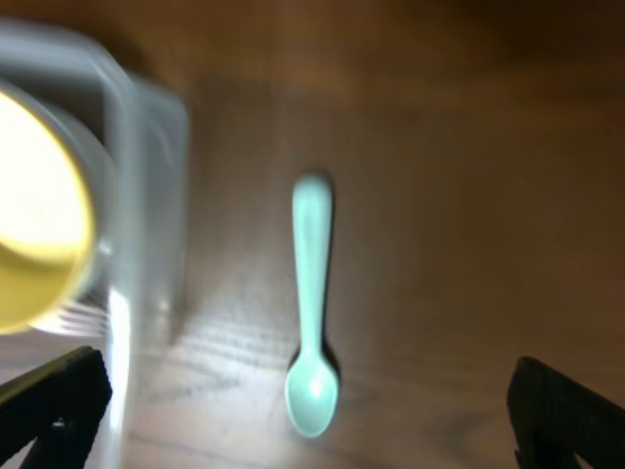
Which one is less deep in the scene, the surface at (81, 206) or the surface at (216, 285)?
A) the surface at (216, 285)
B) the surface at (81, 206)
B
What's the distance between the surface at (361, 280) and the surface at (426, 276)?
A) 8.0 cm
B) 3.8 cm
B
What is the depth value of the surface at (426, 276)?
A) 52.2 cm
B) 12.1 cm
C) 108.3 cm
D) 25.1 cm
D
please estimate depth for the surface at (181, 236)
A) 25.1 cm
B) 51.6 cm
A
